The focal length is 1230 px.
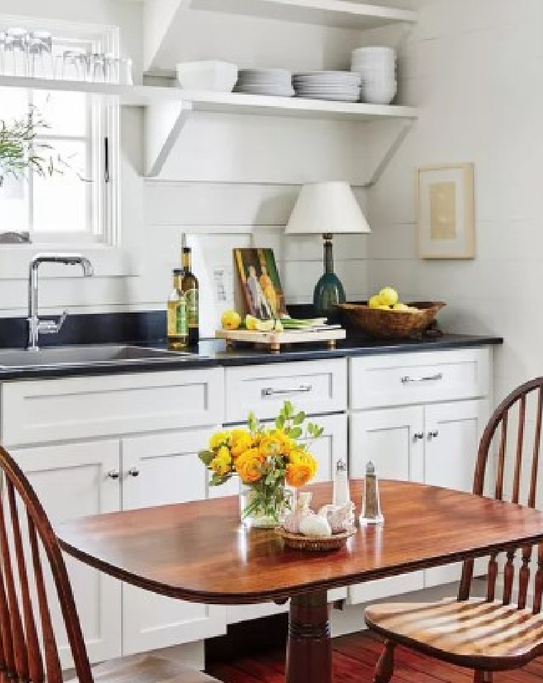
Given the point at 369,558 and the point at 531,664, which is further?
the point at 531,664

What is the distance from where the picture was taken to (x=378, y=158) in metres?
4.79

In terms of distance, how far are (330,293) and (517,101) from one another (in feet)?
3.06

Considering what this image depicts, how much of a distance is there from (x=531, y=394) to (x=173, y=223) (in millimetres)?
1359

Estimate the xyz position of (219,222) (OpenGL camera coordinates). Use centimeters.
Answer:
(-19, 43, -442)

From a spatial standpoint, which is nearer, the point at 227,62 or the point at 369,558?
the point at 369,558

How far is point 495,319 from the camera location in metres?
4.41

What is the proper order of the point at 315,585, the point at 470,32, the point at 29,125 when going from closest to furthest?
the point at 315,585
the point at 29,125
the point at 470,32

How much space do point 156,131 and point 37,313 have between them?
738 millimetres

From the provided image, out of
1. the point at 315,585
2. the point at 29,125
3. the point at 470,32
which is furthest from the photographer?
the point at 470,32

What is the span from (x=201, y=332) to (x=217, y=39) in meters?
1.03

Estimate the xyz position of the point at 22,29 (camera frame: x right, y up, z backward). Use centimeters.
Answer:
(-79, 99, -395)

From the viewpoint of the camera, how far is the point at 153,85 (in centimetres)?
422

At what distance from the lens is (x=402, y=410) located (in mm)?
4092

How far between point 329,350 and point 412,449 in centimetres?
49

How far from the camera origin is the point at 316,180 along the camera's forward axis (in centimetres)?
471

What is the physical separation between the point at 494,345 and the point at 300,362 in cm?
89

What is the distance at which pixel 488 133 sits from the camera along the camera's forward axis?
4406 mm

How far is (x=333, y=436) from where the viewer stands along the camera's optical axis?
12.9 ft

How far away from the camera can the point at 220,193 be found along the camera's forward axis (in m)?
4.44

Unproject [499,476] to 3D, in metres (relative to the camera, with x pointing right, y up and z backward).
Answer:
(0.55, -0.32, -2.96)

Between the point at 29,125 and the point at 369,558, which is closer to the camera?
the point at 369,558

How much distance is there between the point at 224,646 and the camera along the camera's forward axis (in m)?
3.88
